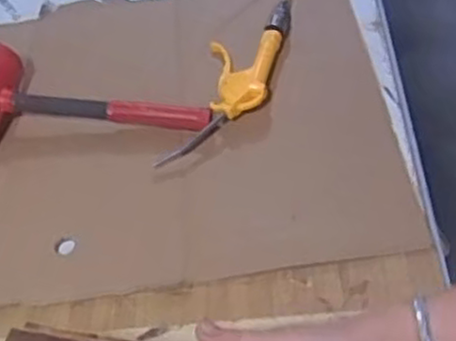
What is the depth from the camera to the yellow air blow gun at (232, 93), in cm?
78.9
